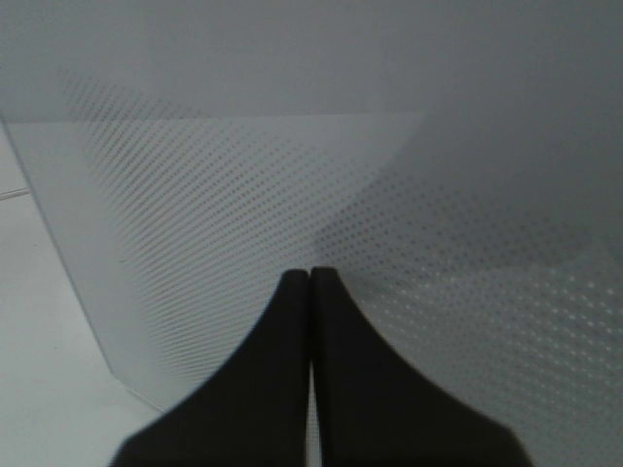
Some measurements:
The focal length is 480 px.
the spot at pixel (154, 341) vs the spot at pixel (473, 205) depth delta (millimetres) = 129
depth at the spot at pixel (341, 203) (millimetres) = 113
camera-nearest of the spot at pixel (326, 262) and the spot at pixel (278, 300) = spot at pixel (278, 300)
